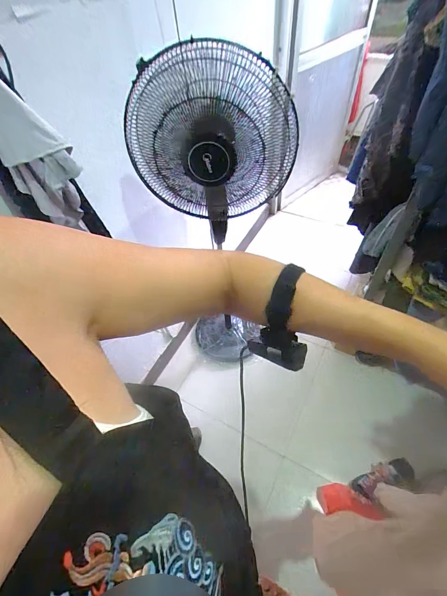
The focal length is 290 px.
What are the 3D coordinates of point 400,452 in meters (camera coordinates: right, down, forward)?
(0.750, 0.658, 1.239)

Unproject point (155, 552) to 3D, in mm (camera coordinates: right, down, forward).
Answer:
(-38, 141, 161)

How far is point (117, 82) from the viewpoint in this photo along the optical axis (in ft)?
2.32

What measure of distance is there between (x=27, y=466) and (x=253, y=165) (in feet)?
2.52

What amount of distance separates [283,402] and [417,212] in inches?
42.68

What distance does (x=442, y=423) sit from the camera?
120.4 centimetres

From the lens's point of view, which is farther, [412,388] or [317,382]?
[317,382]

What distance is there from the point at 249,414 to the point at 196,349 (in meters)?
0.46

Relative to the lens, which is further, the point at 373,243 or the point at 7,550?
the point at 373,243

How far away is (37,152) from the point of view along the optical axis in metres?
0.59

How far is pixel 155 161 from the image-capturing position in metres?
0.78

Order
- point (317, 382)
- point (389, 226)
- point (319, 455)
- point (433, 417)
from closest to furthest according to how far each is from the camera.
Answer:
point (389, 226), point (433, 417), point (319, 455), point (317, 382)

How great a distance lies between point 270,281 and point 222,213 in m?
0.63

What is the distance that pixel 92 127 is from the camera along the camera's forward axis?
0.85m

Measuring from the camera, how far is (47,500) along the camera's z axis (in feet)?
0.46

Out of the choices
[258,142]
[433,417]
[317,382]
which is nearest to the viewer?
[258,142]

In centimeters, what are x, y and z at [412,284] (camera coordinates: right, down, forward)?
(73.9, -5.4, 113.9)

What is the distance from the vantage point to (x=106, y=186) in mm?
1024

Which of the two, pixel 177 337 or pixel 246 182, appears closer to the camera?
pixel 246 182

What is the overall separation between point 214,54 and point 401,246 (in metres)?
0.94

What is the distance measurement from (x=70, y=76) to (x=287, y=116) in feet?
1.83

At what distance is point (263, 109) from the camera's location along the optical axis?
755 millimetres

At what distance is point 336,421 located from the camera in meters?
1.43
